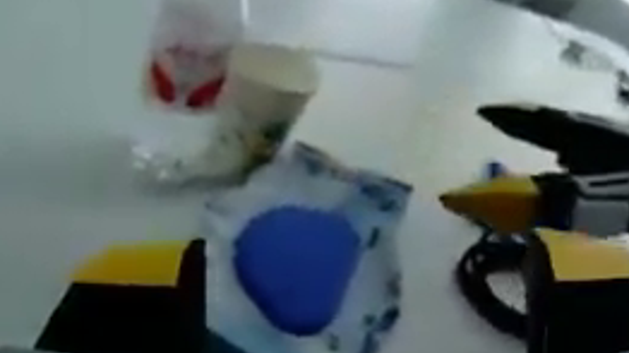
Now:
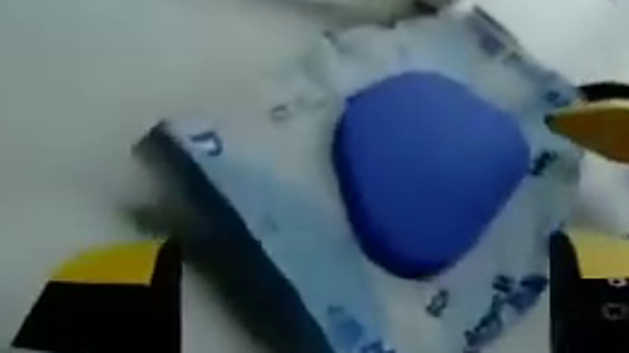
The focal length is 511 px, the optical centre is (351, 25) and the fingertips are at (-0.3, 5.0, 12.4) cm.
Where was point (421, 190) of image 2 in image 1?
[298, 281]
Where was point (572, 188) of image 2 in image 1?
[400, 245]
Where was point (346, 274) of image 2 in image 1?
[274, 342]
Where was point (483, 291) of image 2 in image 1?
[359, 328]
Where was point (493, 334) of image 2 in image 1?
[374, 351]
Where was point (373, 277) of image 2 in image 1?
[288, 339]
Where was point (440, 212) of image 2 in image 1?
[314, 290]
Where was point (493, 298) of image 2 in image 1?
[366, 331]
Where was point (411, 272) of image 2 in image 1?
[310, 330]
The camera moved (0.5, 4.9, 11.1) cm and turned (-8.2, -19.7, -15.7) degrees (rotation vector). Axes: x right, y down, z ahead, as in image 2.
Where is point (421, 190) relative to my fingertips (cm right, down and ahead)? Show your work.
Match in image 1: (298, 281)
Lens distortion: too large to triangulate
Depth: about 17.4 cm
Right of the camera: about 2.5 cm
Down from the camera: about 5.9 cm
From the fingertips = (right, down, depth) - fingertips = (2.5, 5.9, 17.4) - (-0.3, 5.0, 12.4) = (2.8, 0.9, 5.0) cm
Between the fingers? no
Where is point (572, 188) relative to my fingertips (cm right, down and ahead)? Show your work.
Match in image 1: (400, 245)
Lens distortion: too large to triangulate
Depth: about 22.4 cm
Right of the camera: about 10.8 cm
Down from the camera: about 8.0 cm
From the fingertips = (right, down, depth) - fingertips = (10.8, 8.0, 22.4) - (-0.3, 5.0, 12.4) = (11.1, 3.0, 10.0) cm
Between the fingers? no
